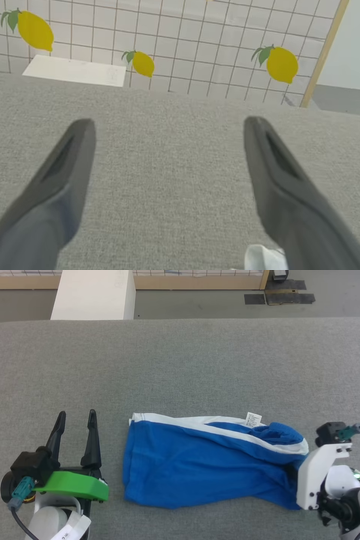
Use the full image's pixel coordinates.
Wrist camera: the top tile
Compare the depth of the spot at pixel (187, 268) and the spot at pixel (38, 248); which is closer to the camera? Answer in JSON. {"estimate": "spot at pixel (38, 248)"}
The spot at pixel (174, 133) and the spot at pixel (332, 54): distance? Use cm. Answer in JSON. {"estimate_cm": 88.8}
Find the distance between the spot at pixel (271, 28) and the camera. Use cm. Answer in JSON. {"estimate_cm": 84.1}
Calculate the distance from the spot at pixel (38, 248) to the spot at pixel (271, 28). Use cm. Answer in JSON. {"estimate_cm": 84.5}
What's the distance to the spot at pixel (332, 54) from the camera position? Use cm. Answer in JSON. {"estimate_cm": 106.3}
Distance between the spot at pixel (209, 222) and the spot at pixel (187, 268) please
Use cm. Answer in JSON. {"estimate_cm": 3.8}
